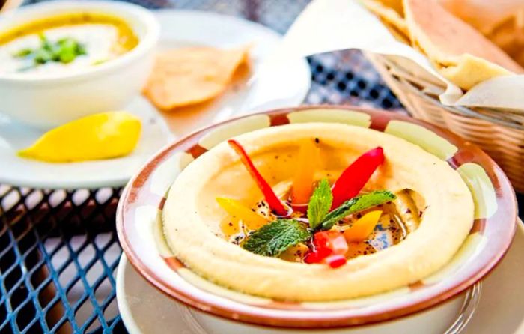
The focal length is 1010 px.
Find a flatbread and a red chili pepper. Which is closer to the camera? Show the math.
Flatbread: pixel (192, 75), depth ≈ 64.5 cm
Red chili pepper: pixel (259, 180), depth ≈ 44.4 cm
Compare the depths: 44.4 < 64.5
Answer: red chili pepper
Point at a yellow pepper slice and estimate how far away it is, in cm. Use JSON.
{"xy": [305, 173], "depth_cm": 45.3}
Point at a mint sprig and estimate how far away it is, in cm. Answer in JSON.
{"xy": [356, 207], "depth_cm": 42.0}
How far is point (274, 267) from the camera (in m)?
0.384
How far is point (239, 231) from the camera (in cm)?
43.1
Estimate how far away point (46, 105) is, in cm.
58.8
